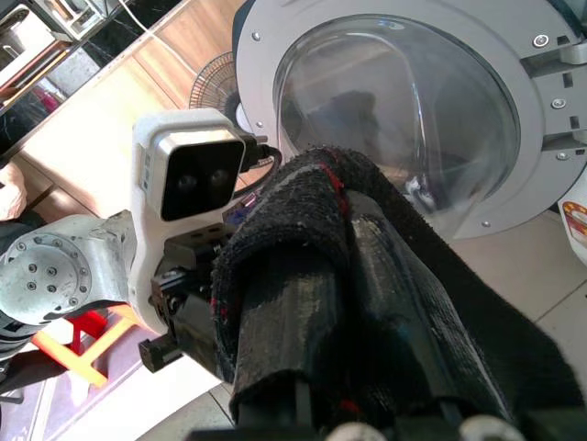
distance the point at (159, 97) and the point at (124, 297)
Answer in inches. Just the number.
47.1
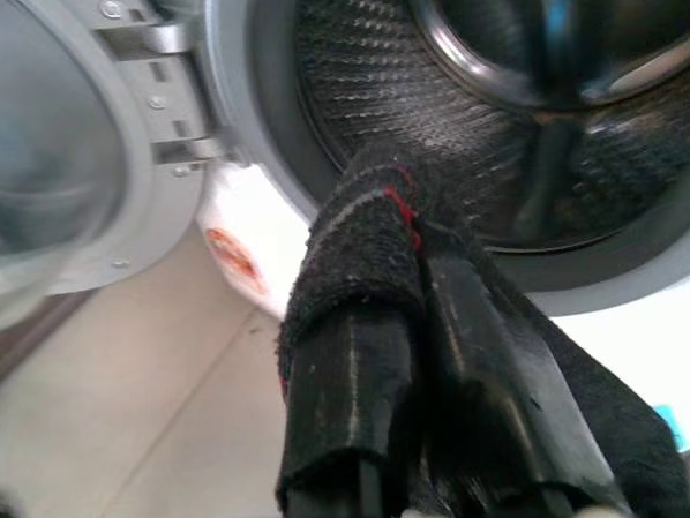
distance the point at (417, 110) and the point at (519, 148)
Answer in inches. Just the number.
6.1
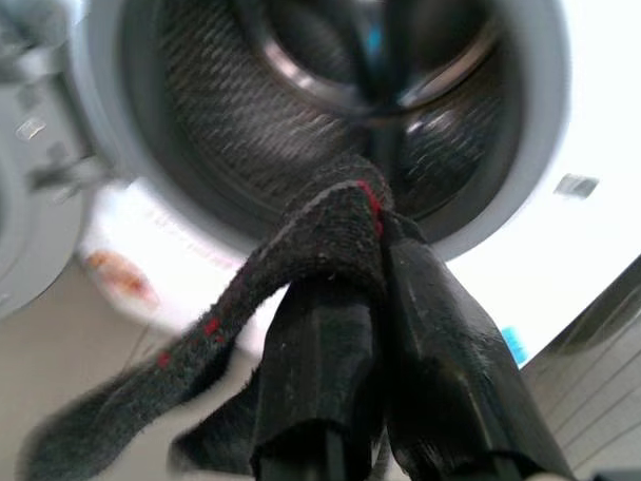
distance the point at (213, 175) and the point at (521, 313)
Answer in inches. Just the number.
14.0
